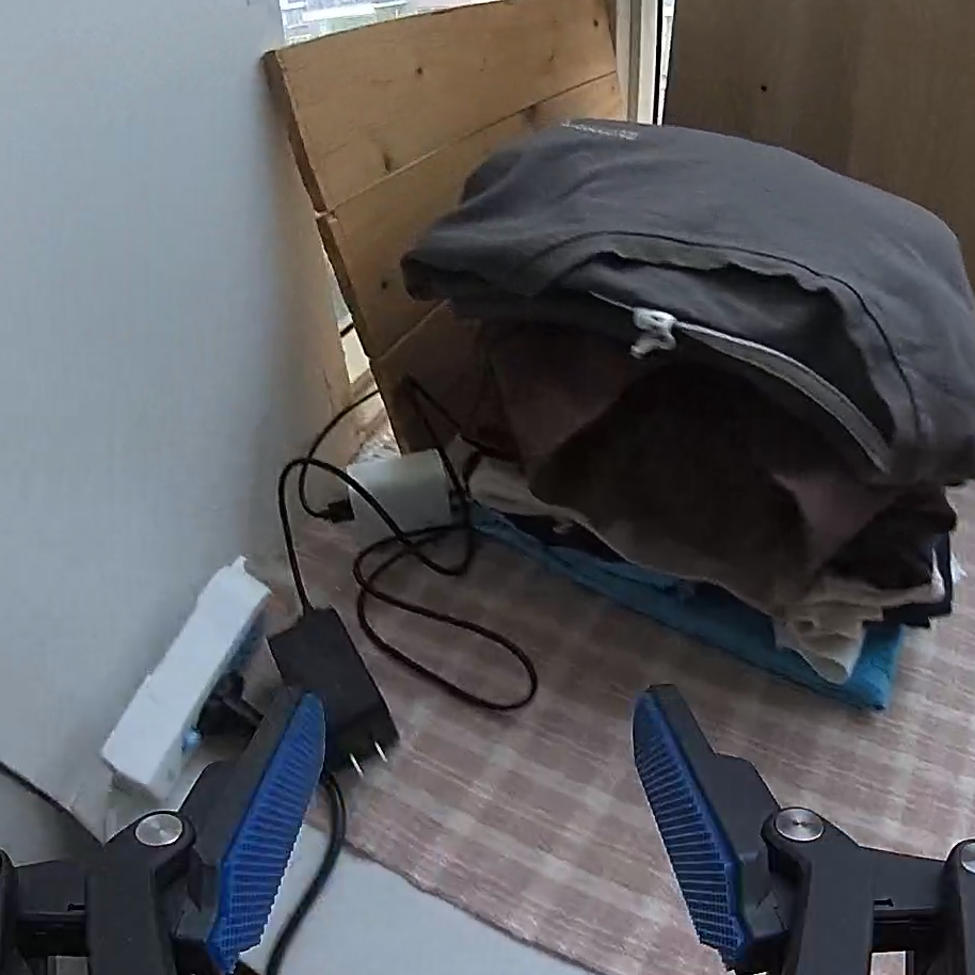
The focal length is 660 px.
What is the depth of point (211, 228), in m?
0.25
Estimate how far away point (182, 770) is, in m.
0.28
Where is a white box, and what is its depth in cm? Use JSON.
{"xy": [403, 484], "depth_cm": 34.5}
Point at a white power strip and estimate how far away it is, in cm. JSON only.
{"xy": [191, 677], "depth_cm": 26.4}
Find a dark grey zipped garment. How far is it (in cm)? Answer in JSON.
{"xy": [703, 250], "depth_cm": 24.3}
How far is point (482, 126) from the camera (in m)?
0.37
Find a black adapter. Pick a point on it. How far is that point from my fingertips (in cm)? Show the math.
Where the fingertips would meet: at (483, 693), depth ≈ 13.1 cm
Black adapter: at (331, 677), depth ≈ 27.4 cm
Forward = object depth − fingertip depth = 27.4 − 13.1 = 14.3 cm
Right of the fingertips ≈ -6.6 cm
Down from the fingertips ≈ 3.2 cm
Total distance = √(forward² + right² + down²) = √(14.3² + (-6.6)² + 3.2²) = 16.1 cm
